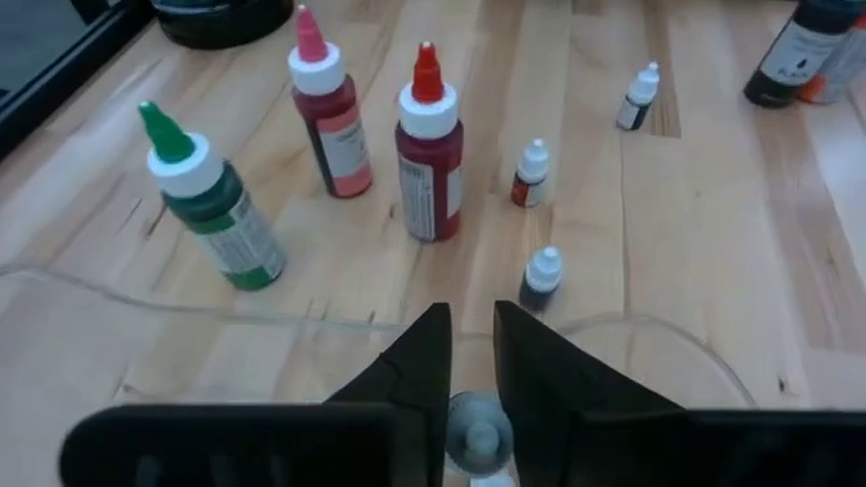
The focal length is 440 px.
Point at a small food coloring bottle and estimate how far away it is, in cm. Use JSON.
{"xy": [322, 89], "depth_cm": 22.8}
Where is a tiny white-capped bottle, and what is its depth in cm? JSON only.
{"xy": [642, 94], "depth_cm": 30.5}
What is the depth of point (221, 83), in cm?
37.1
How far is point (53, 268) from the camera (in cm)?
27.1
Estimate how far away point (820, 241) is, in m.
0.270
